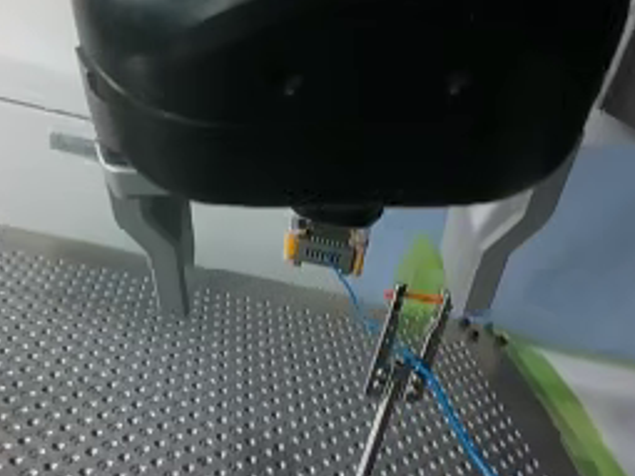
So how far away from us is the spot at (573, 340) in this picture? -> 98.0 centimetres
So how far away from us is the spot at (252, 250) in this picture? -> 124.3 centimetres
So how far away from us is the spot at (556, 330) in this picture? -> 99.2 centimetres
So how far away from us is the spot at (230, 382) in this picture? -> 57.0 centimetres
